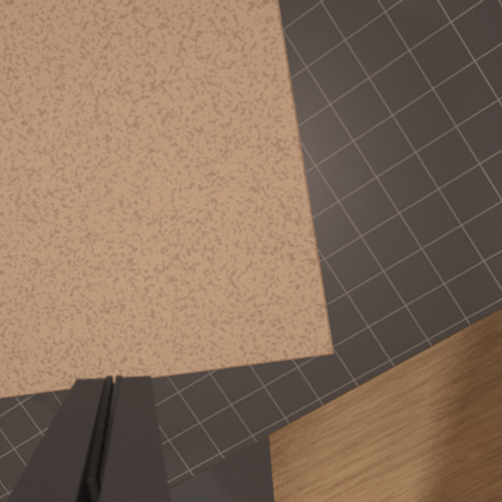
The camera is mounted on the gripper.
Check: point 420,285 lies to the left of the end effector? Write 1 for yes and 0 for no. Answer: 0
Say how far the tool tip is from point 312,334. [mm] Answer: 90 millimeters
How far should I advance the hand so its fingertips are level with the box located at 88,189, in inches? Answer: 3.4 inches
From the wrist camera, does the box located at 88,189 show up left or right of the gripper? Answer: left
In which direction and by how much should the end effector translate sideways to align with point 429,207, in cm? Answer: right by 13.1 centimeters
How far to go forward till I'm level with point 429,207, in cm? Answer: 10.2 centimeters
